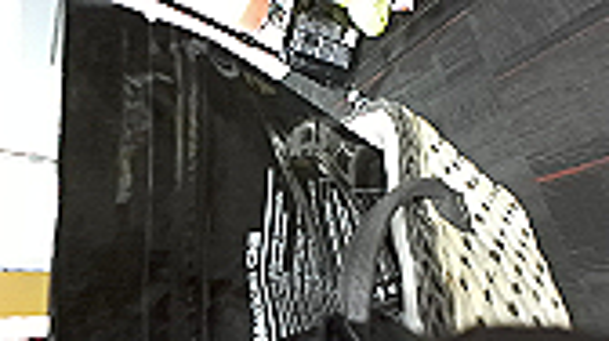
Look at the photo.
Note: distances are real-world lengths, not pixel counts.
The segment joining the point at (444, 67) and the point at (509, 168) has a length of 41.8 centimetres.
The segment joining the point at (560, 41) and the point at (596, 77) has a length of 13.8 centimetres.
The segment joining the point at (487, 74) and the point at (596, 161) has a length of 37.5 centimetres.
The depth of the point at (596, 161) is 71.2 centimetres.
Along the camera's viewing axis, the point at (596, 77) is 73.9 centimetres out.
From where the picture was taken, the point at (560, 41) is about 81.1 centimetres away.
